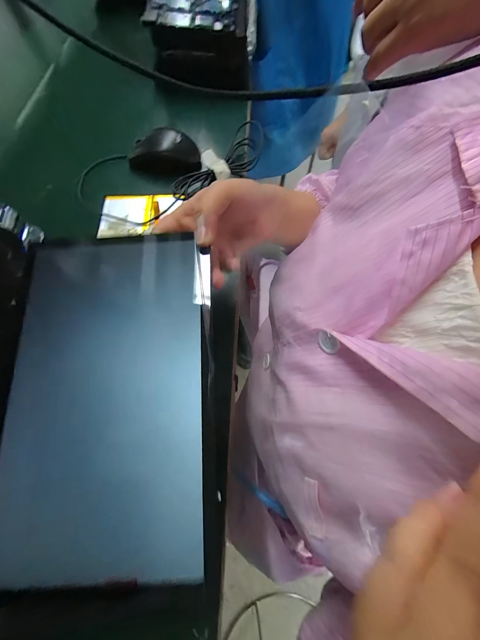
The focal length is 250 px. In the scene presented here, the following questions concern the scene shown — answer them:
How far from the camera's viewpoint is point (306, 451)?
0.632 ft

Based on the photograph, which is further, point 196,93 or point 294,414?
point 196,93

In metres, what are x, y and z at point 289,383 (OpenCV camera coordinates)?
(0.044, 0.057, 0.224)

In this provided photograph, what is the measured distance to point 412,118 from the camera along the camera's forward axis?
0.611 feet

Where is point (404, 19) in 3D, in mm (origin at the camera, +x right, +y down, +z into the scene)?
(114, -209, 174)

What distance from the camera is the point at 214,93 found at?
1.710 ft

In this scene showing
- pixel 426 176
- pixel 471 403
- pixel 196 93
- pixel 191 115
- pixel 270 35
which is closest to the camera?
pixel 471 403

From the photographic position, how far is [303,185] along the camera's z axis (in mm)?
329

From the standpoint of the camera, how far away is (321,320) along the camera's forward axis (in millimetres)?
209

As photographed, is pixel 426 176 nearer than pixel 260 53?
Yes

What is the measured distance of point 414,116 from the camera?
0.185m

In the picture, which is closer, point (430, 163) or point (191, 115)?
point (430, 163)

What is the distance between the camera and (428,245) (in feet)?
0.472

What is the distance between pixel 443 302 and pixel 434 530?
0.368 feet

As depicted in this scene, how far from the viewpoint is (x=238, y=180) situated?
222mm

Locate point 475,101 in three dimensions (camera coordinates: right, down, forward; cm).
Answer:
(15.1, -14.0, 16.0)

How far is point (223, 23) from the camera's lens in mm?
414

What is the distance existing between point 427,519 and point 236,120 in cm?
78.2

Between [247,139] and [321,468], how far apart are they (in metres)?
0.445

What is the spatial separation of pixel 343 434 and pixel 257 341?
230 mm

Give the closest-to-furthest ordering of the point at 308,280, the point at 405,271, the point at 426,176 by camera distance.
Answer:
the point at 405,271 < the point at 426,176 < the point at 308,280

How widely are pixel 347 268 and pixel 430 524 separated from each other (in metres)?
0.164

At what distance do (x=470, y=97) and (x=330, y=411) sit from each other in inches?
9.02
